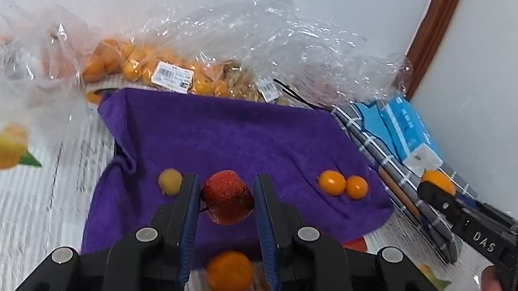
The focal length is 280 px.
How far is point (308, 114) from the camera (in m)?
0.43
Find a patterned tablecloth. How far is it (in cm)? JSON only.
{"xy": [2, 226], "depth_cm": 17.6}
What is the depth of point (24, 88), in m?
0.31
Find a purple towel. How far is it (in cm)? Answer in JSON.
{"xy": [230, 130], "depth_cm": 38.7}
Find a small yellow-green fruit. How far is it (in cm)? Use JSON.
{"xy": [171, 181], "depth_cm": 26.3}
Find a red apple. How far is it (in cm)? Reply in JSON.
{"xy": [228, 198], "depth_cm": 11.7}
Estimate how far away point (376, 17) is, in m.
0.57
